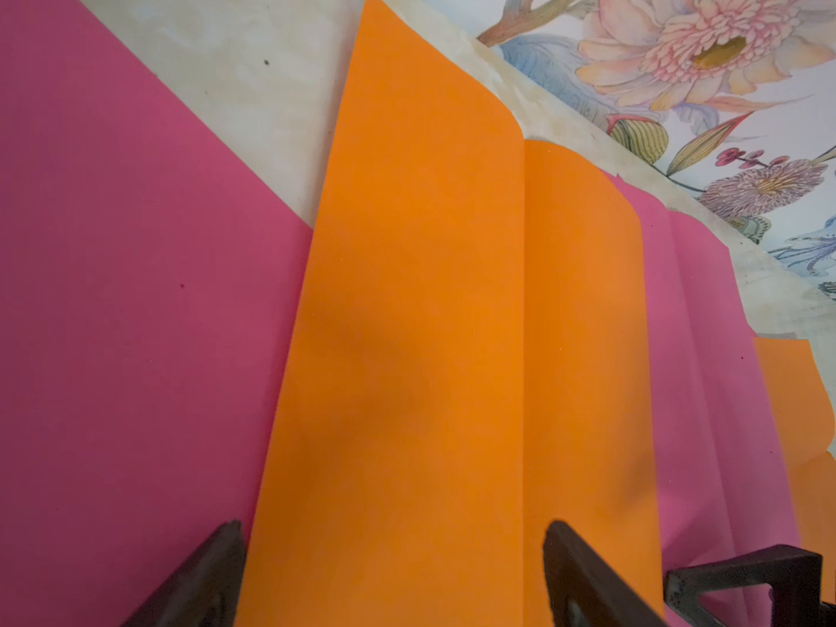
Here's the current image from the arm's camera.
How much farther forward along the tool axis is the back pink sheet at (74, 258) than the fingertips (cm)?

2.7cm along the approach axis.

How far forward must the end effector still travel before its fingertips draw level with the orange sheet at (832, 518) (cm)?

It's 16.2cm.

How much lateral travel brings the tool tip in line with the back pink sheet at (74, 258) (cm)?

Roughly 7.6cm left.

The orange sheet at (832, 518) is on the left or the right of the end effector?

Right, as far as I can tell.

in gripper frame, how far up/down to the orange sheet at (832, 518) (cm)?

It's 19.7cm down in the gripper's frame.

